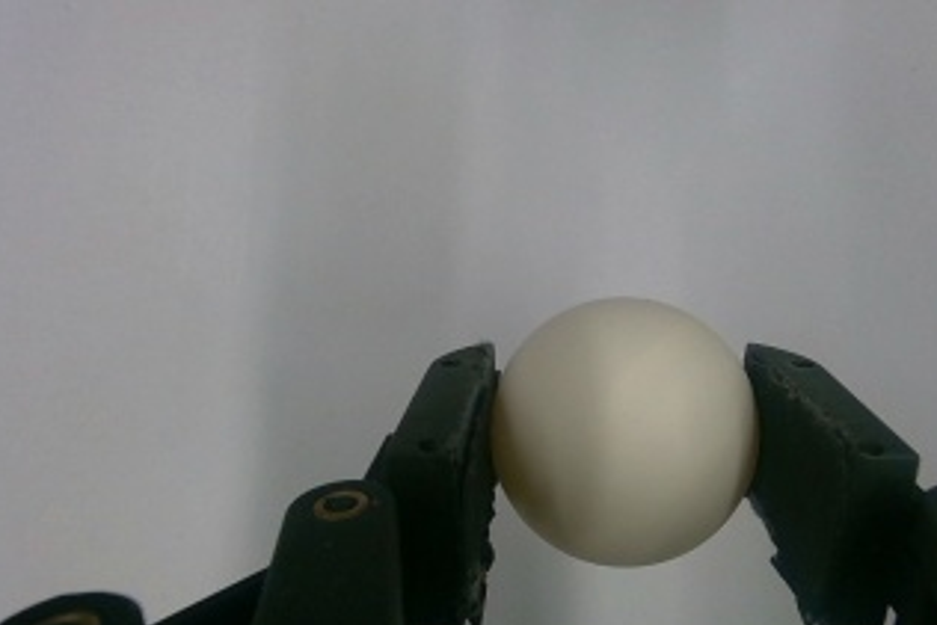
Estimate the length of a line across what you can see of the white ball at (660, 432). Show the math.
Physical span ≈ 3.2 cm
Opposite edges: (493, 432), (754, 432)
Span in the image = 754 - 493 = 261 px
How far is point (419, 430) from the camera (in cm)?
7.2
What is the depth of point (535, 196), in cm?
21.7
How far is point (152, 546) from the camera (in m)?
0.215
